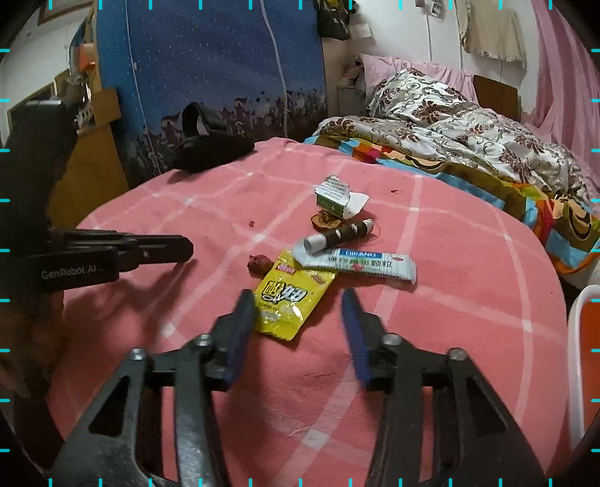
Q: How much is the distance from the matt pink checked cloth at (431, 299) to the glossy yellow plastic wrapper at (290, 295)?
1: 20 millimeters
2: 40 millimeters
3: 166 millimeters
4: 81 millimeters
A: 4
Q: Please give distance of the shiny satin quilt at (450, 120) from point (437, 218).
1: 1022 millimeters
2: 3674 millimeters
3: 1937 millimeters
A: 1
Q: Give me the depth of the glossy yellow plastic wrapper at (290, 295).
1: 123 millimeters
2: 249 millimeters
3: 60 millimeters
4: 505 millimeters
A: 1
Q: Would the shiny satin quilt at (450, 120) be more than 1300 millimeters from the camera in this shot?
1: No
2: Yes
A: 1
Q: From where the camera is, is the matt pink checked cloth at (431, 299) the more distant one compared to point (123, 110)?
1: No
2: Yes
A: 1
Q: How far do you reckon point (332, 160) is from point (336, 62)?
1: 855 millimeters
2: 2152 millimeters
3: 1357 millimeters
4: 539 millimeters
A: 2
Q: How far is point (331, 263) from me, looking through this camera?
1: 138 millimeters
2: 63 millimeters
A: 1
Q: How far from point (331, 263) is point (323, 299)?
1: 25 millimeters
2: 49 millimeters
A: 1
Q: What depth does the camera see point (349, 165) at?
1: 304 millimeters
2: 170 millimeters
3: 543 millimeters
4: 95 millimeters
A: 1
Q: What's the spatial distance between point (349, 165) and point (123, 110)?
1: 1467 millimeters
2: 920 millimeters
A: 2
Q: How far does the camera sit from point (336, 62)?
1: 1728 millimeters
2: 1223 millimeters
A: 1
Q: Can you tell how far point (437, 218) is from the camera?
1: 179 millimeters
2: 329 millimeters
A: 1
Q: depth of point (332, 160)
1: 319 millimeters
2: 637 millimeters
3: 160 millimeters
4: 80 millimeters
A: 1
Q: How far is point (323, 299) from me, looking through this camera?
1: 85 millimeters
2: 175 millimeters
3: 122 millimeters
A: 3
